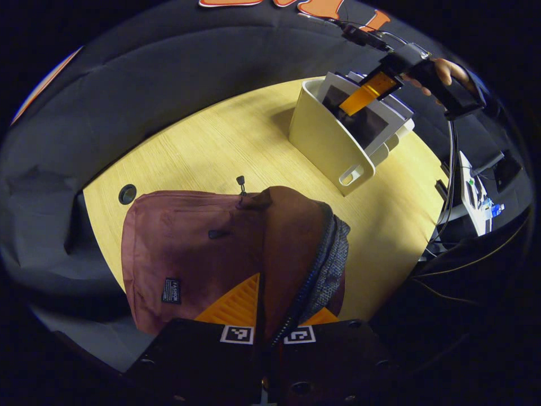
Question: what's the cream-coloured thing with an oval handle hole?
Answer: a storage bin or file holder

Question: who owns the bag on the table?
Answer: can't tell from the photo

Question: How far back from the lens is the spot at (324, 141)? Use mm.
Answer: About 337 mm.

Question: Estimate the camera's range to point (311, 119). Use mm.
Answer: About 315 mm.

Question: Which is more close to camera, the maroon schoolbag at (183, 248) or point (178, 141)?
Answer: The maroon schoolbag at (183, 248).

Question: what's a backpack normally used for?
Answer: carrying personal belongings

